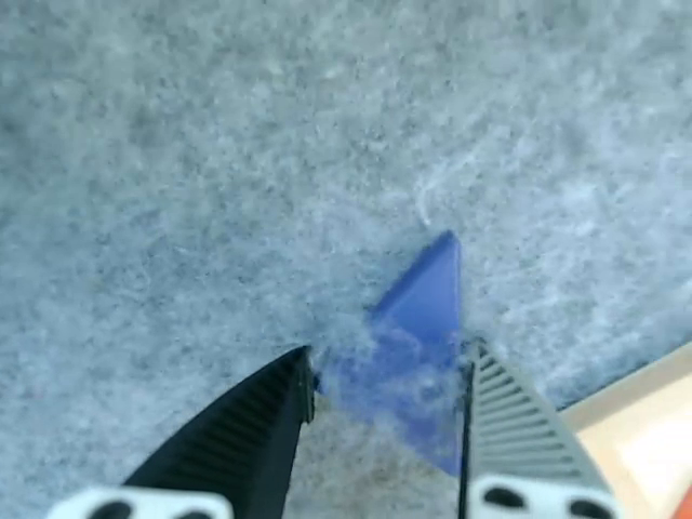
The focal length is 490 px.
the dark blue triangle near <416, 324> camera range - 10.5cm
the point at <16, 300> camera depth - 10.8cm
the point at <128, 388> distance to camera - 11.9cm
the dark blue triangle near <416, 324> → the point at <265, 303> length - 3.3cm
distance camera to the point at <513, 167> - 9.3cm
camera-to-point at <57, 164> distance - 9.4cm
the point at <198, 284> depth - 10.5cm
depth reading for the point at <316, 366> - 11.2cm
